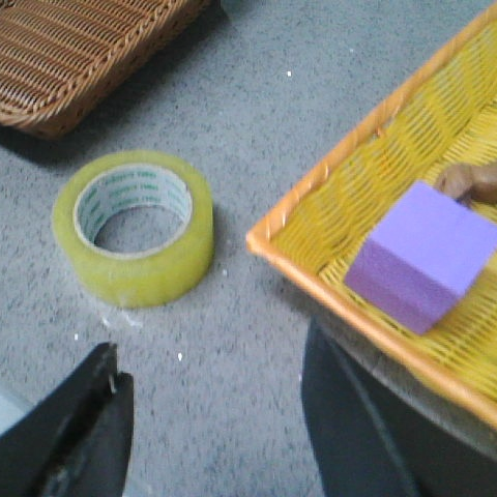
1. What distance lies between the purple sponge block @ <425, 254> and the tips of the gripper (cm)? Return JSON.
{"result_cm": 21.5}
